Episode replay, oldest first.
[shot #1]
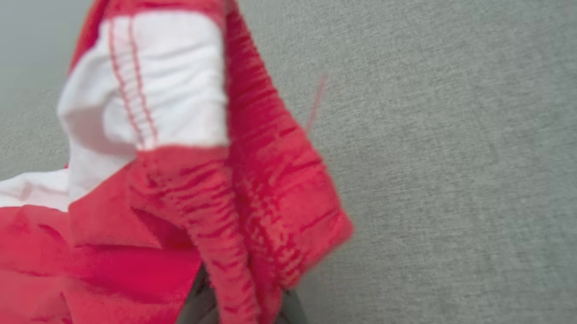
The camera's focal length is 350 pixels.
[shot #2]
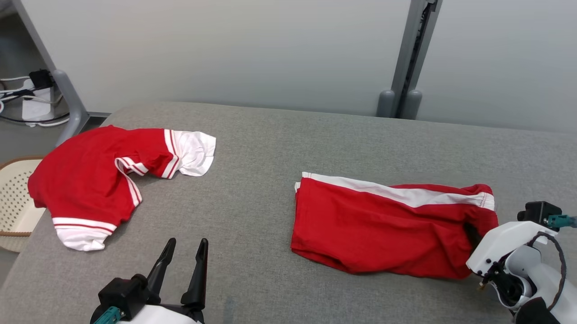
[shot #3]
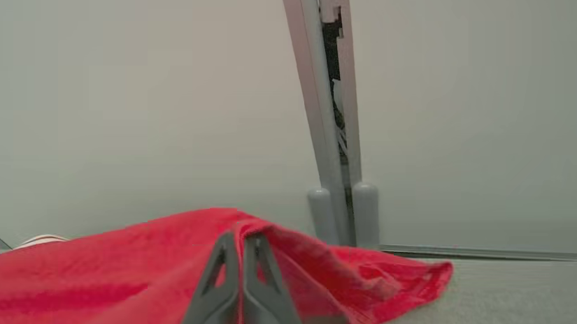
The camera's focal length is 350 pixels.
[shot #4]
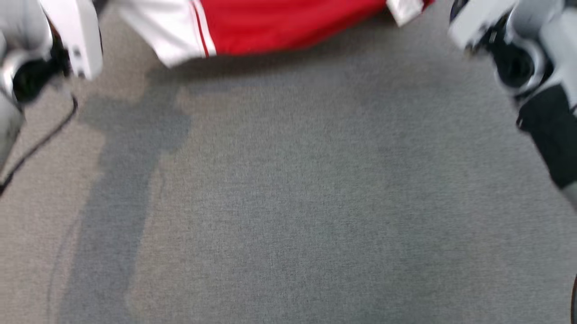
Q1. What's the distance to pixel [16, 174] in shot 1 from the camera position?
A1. Pixel [16, 174] in shot 1 sits 24.2 centimeters from the camera.

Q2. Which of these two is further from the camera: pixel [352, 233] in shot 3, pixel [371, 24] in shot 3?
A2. Between pixel [352, 233] in shot 3 and pixel [371, 24] in shot 3, the more distant from the lens is pixel [352, 233] in shot 3.

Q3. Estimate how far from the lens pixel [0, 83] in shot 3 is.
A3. By my estimate, pixel [0, 83] in shot 3 is 49.5 centimeters from the camera.

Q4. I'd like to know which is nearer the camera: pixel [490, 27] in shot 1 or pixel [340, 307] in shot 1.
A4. The nearer to the camera, of pixel [490, 27] in shot 1 and pixel [340, 307] in shot 1, is pixel [340, 307] in shot 1.

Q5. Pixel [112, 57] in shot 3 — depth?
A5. Looking through the camera, pixel [112, 57] in shot 3 is about 44.6 centimeters away.

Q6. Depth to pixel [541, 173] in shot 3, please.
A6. From the lens, pixel [541, 173] in shot 3 is about 47.4 centimeters away.

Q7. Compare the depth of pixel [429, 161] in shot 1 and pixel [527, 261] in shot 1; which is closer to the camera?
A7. Of pixel [429, 161] in shot 1 and pixel [527, 261] in shot 1, the lower depth value goes to pixel [527, 261] in shot 1.

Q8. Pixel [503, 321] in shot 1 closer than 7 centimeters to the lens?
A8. no

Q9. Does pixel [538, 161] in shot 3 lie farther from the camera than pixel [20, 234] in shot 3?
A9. no

